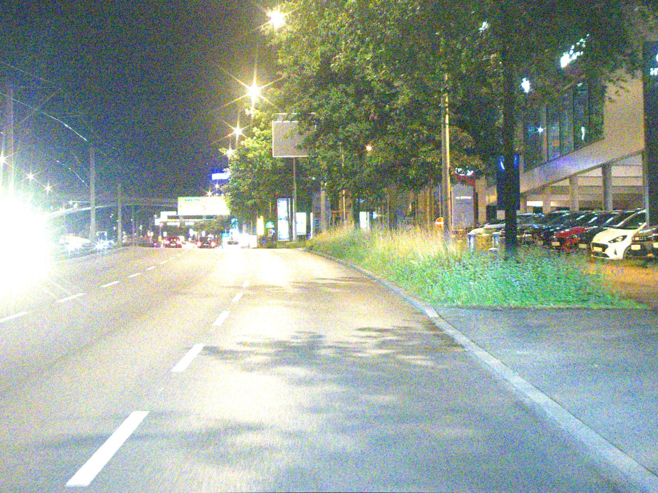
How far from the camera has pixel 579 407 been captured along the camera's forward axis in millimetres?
11154

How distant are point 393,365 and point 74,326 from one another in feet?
21.2

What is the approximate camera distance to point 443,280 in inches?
1056

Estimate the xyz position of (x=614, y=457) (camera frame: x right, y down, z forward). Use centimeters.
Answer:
(183, 135, 903)

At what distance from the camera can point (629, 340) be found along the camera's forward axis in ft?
52.3

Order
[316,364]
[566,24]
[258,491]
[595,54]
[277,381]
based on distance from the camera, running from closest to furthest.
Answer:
1. [258,491]
2. [277,381]
3. [316,364]
4. [566,24]
5. [595,54]

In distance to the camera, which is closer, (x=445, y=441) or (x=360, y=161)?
(x=445, y=441)

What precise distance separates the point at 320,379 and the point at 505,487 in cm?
553

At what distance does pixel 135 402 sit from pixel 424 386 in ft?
9.03

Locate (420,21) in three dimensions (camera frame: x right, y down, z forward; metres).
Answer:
(1.35, -3.28, 20.73)

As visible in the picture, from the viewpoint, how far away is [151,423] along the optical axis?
1062 cm

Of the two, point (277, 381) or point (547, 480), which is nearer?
point (547, 480)

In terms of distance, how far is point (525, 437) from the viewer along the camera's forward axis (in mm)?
9975

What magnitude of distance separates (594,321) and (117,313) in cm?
803

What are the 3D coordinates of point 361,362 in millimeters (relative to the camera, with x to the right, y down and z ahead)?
(350, 1234, 15116)

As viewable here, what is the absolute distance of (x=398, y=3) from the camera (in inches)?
879

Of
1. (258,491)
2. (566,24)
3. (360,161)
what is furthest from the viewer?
(360,161)

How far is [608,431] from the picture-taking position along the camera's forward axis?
9995 millimetres

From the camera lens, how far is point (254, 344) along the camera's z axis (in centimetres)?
1729

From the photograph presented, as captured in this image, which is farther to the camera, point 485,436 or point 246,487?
point 485,436

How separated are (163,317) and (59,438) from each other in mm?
11740

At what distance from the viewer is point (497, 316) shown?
20804 millimetres

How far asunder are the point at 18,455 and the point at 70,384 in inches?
151
